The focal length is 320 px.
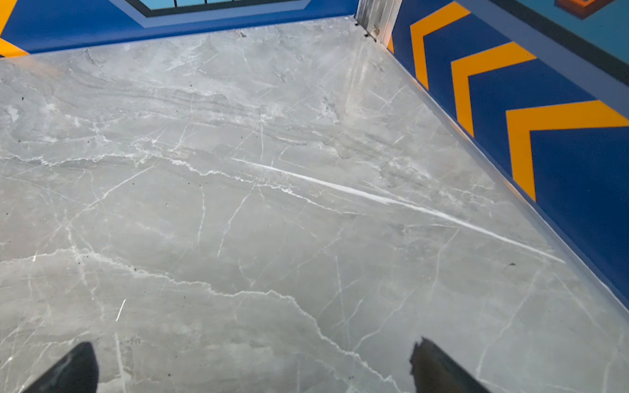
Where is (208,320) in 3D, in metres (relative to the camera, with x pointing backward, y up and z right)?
(-0.177, -0.066, -0.062)

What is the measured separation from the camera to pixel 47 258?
177 millimetres

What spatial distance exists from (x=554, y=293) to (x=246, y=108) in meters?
0.250

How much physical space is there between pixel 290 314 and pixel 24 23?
1.366 ft

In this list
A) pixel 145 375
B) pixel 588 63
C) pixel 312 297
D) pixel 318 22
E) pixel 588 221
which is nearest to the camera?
pixel 145 375

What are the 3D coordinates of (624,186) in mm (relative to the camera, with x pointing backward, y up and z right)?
(-272, 8, 215)

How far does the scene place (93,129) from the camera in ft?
0.802

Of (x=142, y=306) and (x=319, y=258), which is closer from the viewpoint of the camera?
(x=142, y=306)

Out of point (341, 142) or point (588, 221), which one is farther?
point (588, 221)

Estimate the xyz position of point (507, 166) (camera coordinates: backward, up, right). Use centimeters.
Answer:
(-35.1, 2.9, 18.3)

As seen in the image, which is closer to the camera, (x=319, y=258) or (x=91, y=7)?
(x=319, y=258)

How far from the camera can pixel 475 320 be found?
20.7 centimetres

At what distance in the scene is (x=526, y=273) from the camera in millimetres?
231

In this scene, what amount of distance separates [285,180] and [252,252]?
0.063 metres

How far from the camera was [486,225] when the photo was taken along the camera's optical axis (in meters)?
0.248

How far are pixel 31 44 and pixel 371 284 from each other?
17.47 inches

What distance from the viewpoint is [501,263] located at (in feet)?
0.762

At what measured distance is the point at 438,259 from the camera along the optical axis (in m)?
0.226

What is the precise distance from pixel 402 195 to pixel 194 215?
0.153 metres

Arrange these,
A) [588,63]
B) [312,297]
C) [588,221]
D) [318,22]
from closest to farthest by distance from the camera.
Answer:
[312,297] → [588,63] → [588,221] → [318,22]

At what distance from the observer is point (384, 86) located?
33.3cm

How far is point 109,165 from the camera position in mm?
226

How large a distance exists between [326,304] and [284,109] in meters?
0.170
